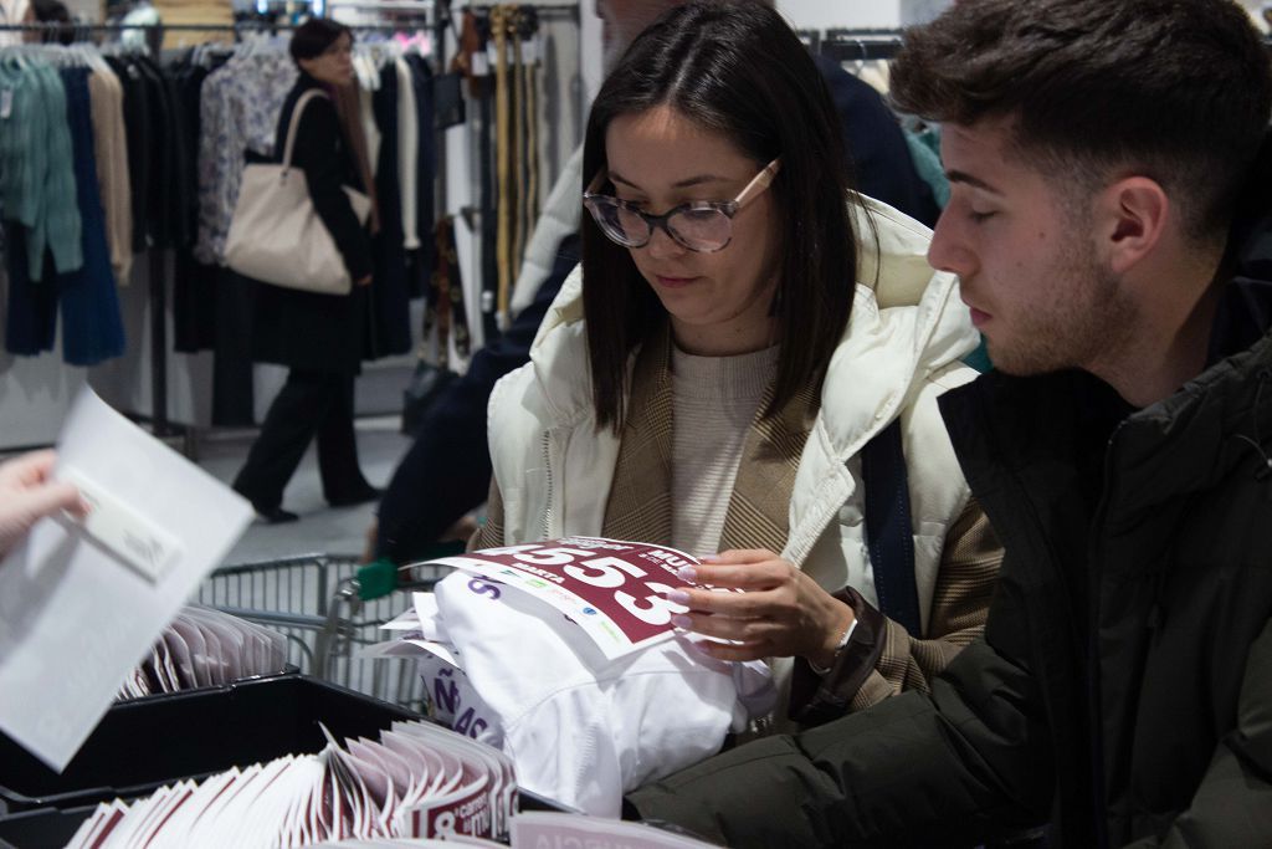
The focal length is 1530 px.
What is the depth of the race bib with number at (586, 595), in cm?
149.9
